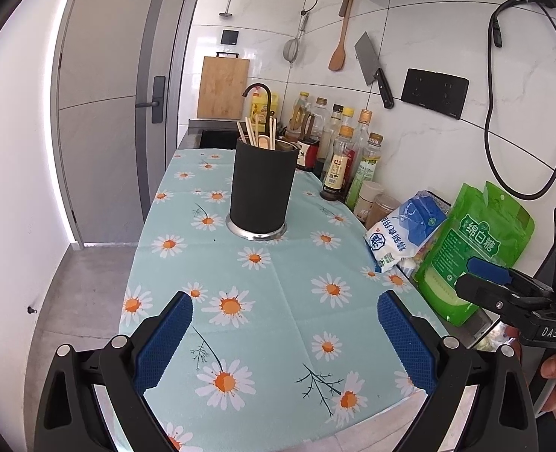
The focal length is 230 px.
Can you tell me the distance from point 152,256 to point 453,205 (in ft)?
1.66

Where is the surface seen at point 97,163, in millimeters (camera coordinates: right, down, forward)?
(-1139, -397, 1098)

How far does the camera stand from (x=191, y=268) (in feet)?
1.07

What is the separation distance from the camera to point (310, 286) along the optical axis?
1.110 ft

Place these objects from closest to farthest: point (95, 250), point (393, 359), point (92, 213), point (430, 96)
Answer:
1. point (393, 359)
2. point (430, 96)
3. point (92, 213)
4. point (95, 250)

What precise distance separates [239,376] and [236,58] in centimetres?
133.2

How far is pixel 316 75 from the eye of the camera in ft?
2.72

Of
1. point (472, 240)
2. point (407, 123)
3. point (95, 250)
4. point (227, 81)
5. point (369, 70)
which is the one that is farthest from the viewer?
point (95, 250)

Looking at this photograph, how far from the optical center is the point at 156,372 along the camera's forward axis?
67 millimetres

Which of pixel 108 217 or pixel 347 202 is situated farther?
pixel 108 217

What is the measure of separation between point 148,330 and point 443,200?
44.6cm

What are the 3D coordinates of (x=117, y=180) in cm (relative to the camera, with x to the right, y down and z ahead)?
(-103.4, -29.1, 121.2)

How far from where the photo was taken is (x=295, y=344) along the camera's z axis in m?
0.25

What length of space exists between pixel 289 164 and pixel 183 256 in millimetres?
223

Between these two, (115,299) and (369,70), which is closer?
(369,70)

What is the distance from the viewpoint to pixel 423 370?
6.0 cm

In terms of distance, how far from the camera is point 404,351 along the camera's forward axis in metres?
0.08

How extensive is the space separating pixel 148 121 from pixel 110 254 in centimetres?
99.6

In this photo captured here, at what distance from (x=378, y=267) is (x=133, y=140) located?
1395 mm

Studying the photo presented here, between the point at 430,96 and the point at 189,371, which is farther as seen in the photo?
the point at 430,96

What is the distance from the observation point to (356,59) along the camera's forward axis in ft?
1.86

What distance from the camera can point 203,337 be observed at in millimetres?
238

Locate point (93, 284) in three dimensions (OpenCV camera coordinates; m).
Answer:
(-1.228, 0.377, 1.144)
